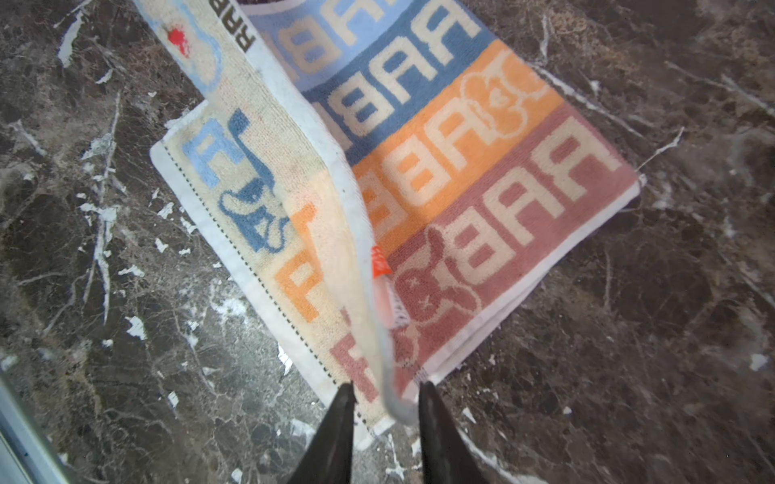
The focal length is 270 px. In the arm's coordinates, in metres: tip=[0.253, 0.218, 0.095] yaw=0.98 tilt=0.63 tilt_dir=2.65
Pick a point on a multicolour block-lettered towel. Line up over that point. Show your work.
Multicolour block-lettered towel: at (488, 175)
Where the gripper would land: (392, 346)
Error right in the picture ≈ 0.067 m
Error up in the picture ≈ 0.106 m
Picture right, in the arm's axes = (cos(yaw), sin(yaw)) = (cos(0.98), sin(0.98)) = (0.557, 0.830)
Picture up, in the arm's axes = (-sin(yaw), cos(yaw)) = (-0.830, 0.557)
Move = error right · picture right + error up · picture up = 0.067 · (0.557, 0.830) + 0.106 · (-0.830, 0.557) = (-0.051, 0.115) m
Target = tip + move = (0.253, 0.218) + (-0.051, 0.115) = (0.202, 0.333) m
Distance to move = √((-0.051)² + 0.115²) = 0.126 m
Lined up to begin with (within 0.02 m)? 0.126 ≥ 0.02, so no
